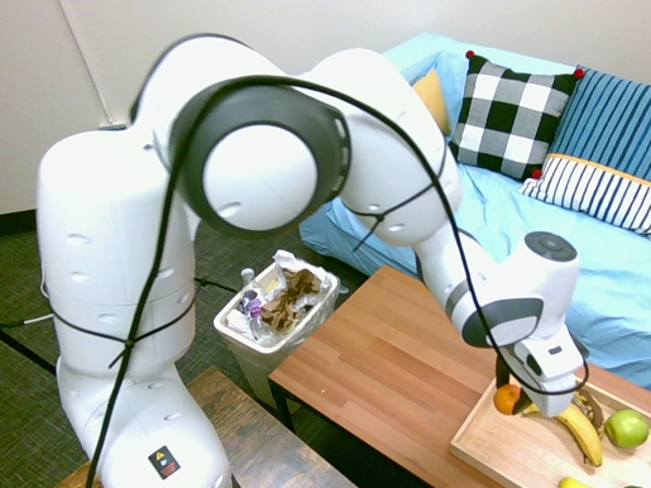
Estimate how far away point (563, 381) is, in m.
0.719
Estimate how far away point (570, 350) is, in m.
0.716
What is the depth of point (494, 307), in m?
0.627
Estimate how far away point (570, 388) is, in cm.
72.8
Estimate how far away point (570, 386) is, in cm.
72.6
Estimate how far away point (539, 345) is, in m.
0.716
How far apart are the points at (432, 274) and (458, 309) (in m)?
0.071
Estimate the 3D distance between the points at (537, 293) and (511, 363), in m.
0.201
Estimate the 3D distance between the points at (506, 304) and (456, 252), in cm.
10.8
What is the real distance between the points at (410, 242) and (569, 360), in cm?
35.1
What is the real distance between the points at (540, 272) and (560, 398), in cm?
21.1
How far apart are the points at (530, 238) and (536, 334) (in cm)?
14.0
